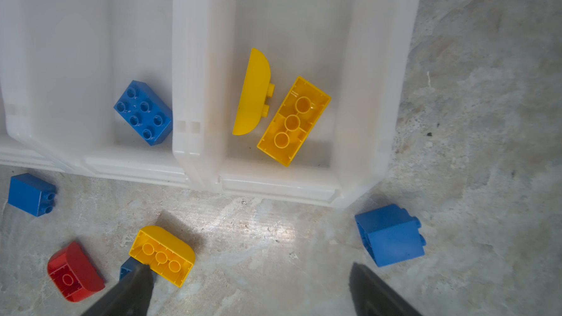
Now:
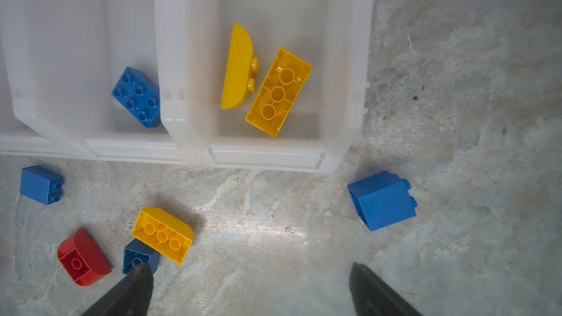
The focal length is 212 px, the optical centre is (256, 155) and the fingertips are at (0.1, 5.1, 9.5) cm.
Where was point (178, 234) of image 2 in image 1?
[178, 257]
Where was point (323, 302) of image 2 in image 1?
out of view
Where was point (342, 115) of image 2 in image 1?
[366, 160]
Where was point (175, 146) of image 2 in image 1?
[182, 172]
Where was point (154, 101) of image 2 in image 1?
[161, 120]
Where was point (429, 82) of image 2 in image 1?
[445, 120]
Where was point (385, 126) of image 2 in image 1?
[397, 159]
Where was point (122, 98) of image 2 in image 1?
[125, 114]
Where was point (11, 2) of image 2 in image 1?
[8, 8]
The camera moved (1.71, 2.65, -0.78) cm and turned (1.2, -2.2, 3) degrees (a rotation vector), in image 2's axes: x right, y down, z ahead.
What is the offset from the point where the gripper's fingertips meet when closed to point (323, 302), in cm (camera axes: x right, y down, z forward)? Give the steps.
In image 1: out of view, so can't triangulate
Depth ≈ 23.7 cm
Right of the camera ≈ 7.6 cm
Down from the camera ≈ 15.3 cm
Offset = (right, down, depth) - fingertips = (7.6, 15.3, 23.7) - (0.1, 5.1, 9.5) = (7.5, 10.2, 14.2) cm
Would the fingertips close on that exact spot? no
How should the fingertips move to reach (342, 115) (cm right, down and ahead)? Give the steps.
In image 1: (366, 160)
Lens distortion: small
With the camera's turn undone = (366, 160) rotated by (-1.2, 2.2, -3) degrees = (377, 158)
Parallax in y = 158 - 115 = 43 px
Pixels from centre = 158 - 155 = 3 px
Depth = (focal length * move down - pixels from centre * move ahead) / parallax = (212 * 2.65 - 3 * (-0.78)) / 43 = (561.8 - (-2.34)) / 43 = 564.14 / 43 = 13.1 cm
Right of the camera ≈ 5.4 cm
Down from the camera ≈ -2.3 cm
Offset = (right, down, depth) - fingertips = (5.4, -2.3, 13.1) - (0.1, 5.1, 9.5) = (5.3, -7.4, 3.6) cm
Would the fingertips close on that exact spot? no
